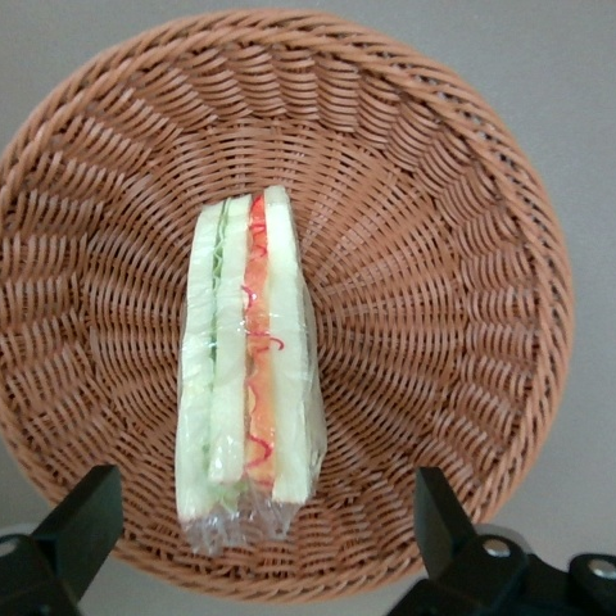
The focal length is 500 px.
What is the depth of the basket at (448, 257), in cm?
24.7
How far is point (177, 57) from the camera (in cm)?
21.9
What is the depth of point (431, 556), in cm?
12.5
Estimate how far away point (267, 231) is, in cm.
22.6
